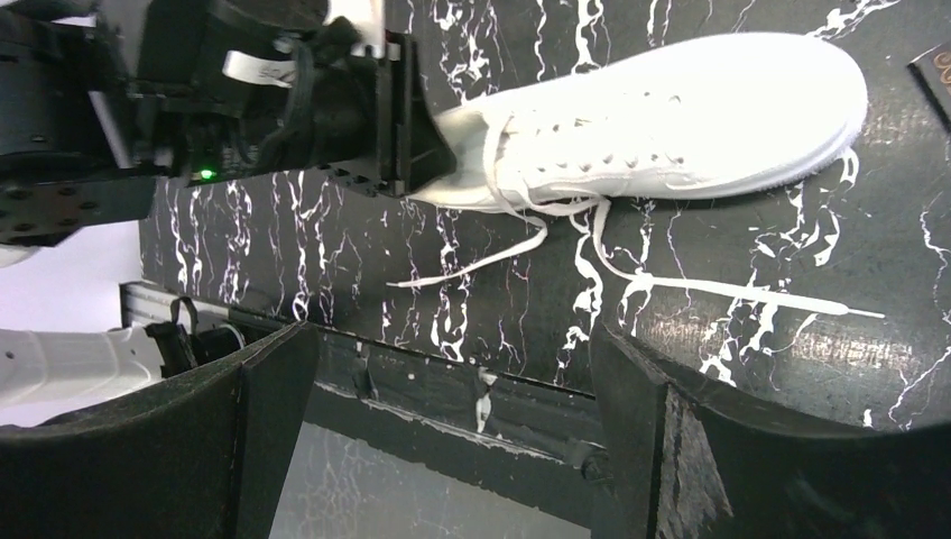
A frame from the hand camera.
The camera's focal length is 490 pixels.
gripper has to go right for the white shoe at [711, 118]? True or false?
True
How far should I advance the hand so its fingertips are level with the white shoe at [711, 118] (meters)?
0.164
